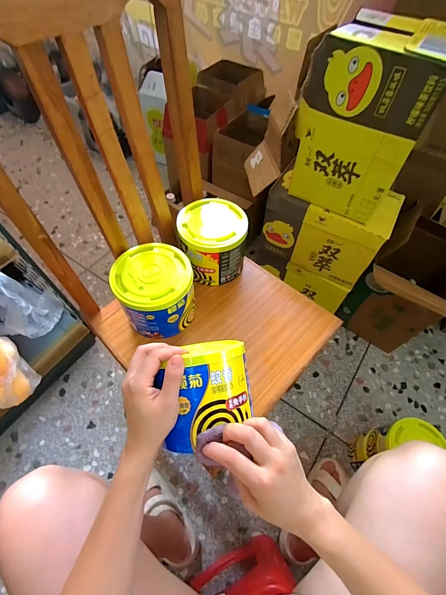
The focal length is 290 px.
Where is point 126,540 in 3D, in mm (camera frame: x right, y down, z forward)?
(-104, 262, 308)

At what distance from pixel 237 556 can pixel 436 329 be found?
38.71 inches

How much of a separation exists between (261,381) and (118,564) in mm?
304

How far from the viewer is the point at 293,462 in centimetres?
32.1

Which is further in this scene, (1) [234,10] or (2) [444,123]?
(1) [234,10]

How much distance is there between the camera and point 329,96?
0.554 metres

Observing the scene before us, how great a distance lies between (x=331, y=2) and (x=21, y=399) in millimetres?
1436

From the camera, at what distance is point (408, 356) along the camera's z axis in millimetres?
994

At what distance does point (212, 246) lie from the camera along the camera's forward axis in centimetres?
53.4

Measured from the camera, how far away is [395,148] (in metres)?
0.552

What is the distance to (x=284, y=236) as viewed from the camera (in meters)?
0.840

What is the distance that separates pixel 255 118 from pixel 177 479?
1202 mm

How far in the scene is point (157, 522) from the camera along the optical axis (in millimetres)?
597

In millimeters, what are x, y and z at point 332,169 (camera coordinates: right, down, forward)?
(244, -282, 647)

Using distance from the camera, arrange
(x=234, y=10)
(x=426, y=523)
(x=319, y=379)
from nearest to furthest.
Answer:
(x=426, y=523) < (x=319, y=379) < (x=234, y=10)

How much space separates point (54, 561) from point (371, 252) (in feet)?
2.714

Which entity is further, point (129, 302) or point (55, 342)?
point (55, 342)

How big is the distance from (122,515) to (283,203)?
0.717 metres

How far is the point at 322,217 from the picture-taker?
734 mm

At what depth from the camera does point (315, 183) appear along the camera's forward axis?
0.693m

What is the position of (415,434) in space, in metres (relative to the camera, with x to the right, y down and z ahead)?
(0.435, 0.309, 0.640)

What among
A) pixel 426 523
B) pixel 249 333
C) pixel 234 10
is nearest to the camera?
pixel 426 523

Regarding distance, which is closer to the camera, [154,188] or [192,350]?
[192,350]
